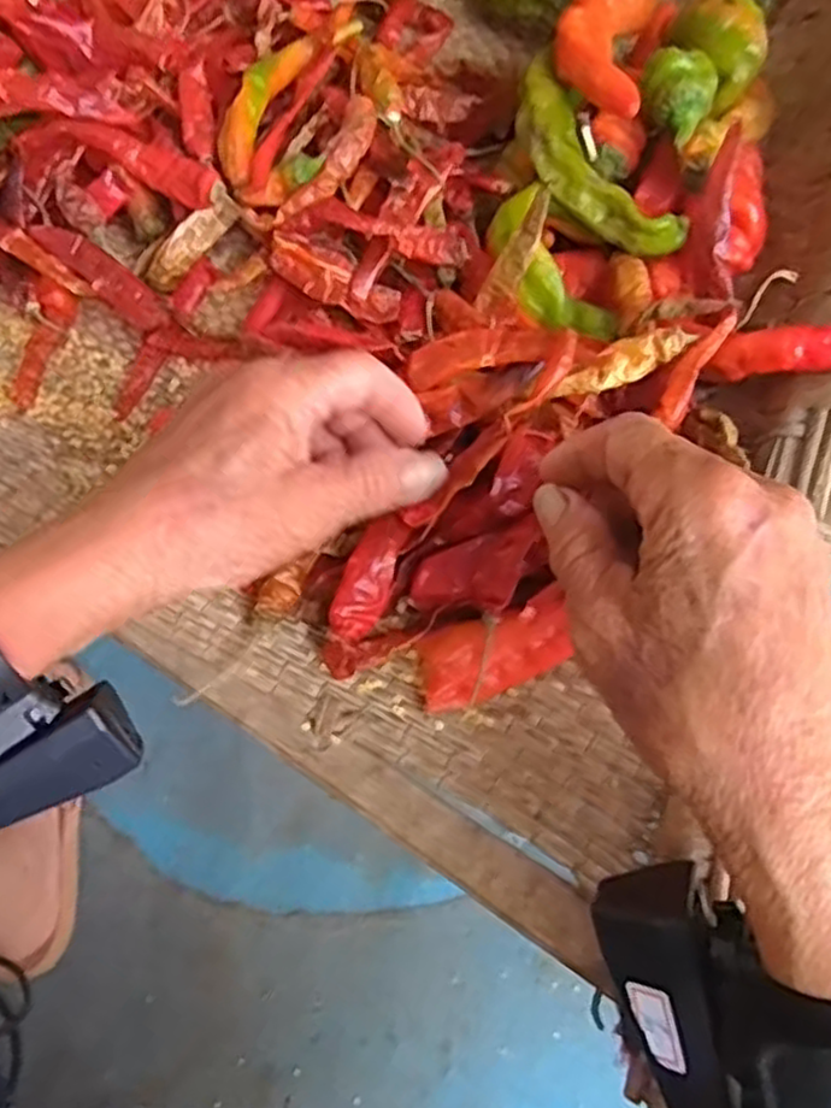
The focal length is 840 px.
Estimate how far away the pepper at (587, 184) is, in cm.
37.2
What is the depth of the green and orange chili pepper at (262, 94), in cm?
41.4
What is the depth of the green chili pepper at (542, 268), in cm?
37.5
